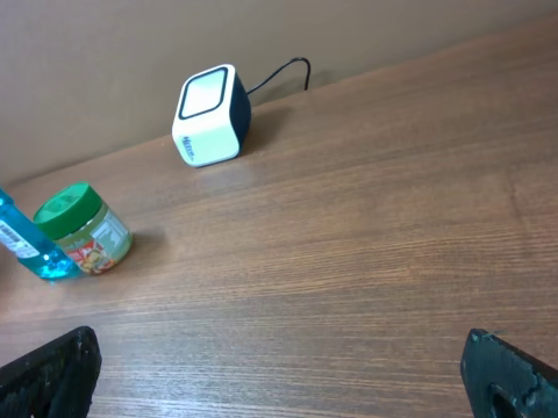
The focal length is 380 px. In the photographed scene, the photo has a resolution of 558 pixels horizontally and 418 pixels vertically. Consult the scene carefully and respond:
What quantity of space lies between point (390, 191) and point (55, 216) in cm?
32.1

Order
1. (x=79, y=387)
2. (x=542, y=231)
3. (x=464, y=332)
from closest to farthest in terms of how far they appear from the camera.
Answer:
1. (x=79, y=387)
2. (x=464, y=332)
3. (x=542, y=231)

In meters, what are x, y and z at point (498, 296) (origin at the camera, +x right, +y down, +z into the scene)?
(0.132, 0.053, 0.224)

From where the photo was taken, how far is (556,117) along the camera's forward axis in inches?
12.53

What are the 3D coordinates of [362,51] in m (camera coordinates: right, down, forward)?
(0.121, -0.230, 0.547)

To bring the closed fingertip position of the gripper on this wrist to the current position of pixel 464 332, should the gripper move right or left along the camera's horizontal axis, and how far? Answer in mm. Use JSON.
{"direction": "right", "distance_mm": 107}

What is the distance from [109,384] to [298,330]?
15.6 cm

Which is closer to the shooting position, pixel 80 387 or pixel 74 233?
pixel 80 387

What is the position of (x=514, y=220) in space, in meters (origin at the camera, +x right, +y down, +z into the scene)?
(0.164, 0.008, 0.260)

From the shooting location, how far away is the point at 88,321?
36.2 centimetres

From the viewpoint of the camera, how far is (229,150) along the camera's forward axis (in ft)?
1.614

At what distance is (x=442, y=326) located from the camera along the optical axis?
22.4cm

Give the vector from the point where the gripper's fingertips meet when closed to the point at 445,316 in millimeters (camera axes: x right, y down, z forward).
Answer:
(101, 31, 133)

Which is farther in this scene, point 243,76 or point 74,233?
point 243,76

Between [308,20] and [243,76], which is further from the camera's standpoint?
[243,76]

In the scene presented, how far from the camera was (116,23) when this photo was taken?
1.901 feet

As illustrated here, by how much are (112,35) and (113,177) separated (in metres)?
0.225

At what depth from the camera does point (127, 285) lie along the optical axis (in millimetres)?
381

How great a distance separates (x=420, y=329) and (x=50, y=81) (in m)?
0.724

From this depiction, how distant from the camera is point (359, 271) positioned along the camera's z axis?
0.918 feet

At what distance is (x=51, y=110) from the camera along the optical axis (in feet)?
2.321

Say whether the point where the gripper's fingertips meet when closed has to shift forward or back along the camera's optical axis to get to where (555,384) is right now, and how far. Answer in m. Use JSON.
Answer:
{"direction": "back", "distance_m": 0.030}

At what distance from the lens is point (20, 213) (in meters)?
0.406

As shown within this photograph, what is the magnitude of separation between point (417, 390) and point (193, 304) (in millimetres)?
191

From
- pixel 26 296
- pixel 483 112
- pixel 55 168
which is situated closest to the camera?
pixel 483 112

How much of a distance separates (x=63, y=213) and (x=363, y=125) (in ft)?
1.090

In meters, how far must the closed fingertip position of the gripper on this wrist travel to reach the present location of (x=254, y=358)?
0.179
